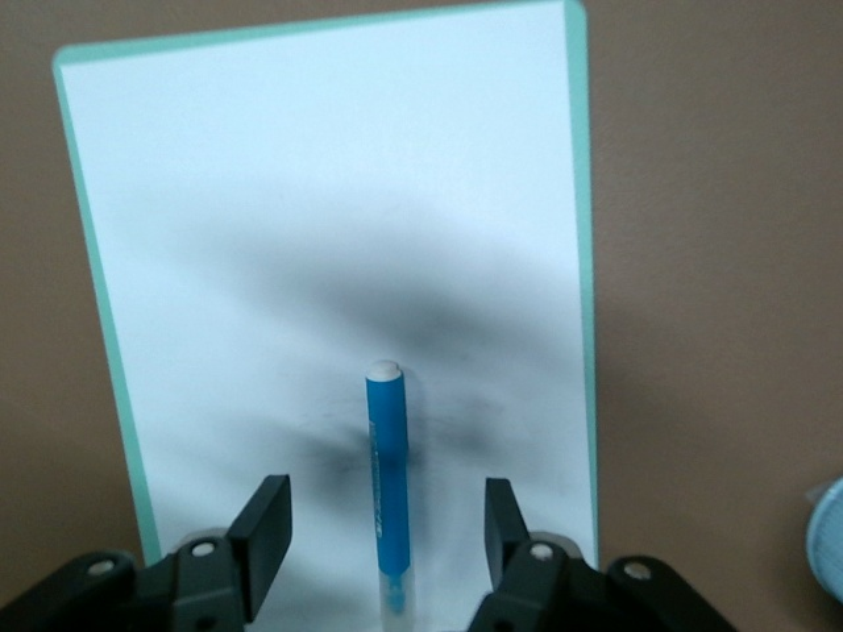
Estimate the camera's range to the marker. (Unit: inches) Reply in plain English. Roughly 9 inches from the viewpoint.
